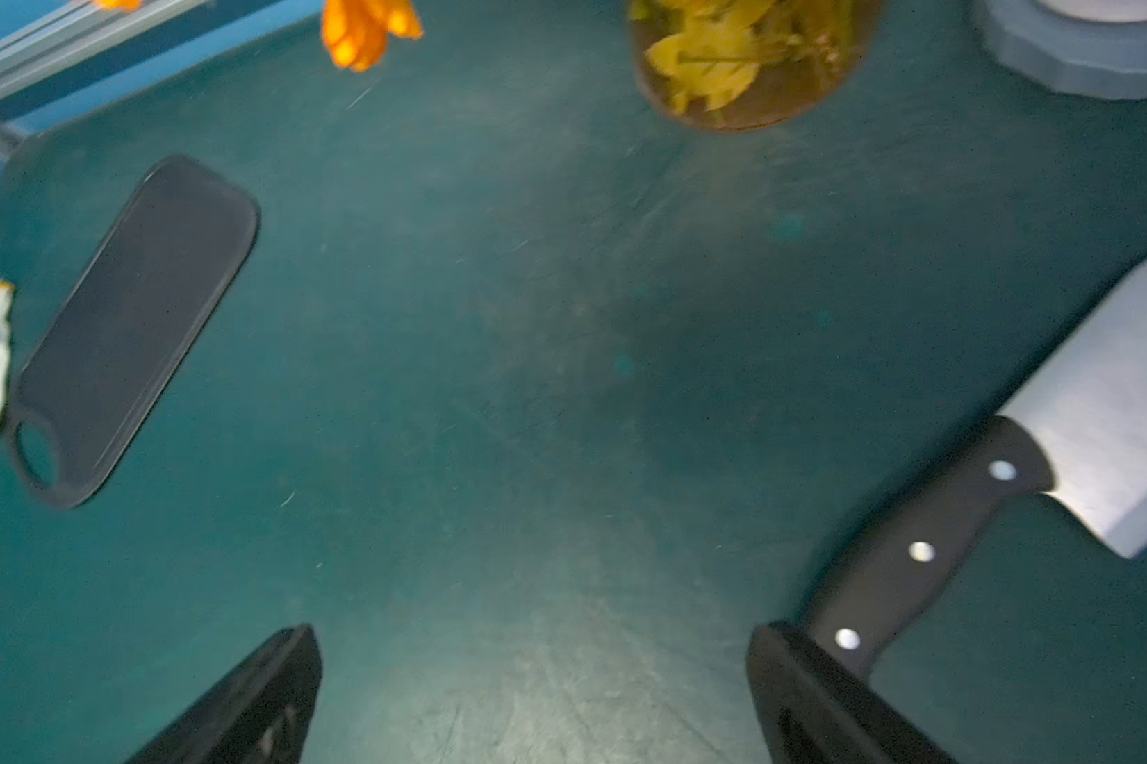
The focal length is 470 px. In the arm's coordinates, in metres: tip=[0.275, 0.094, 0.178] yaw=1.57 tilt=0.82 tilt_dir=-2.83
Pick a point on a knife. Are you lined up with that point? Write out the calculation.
Knife: pixel (938, 549)
Where the gripper would land if lowered vertically: (632, 611)
Error right in the picture: about 0.136 m
Error up in the picture: about 0.028 m
Picture right, in the arm's axes = (cos(yaw), sin(yaw)) = (cos(1.57), sin(1.57)) = (0.001, 1.000)
Picture up, in the arm's axes = (-sin(yaw), cos(yaw)) = (-1.000, 0.001)
Move = error right * picture right + error up * picture up = 0.136 * (0.001, 1.000) + 0.028 * (-1.000, 0.001) = (-0.028, 0.136) m
New position = tip + move = (0.275, 0.094) + (-0.028, 0.136) = (0.247, 0.230) m
Length of the move = sqrt((-0.028)^2 + 0.136^2) = 0.139 m
Lined up (within 0.02 m)? 0.139 >= 0.02, so no
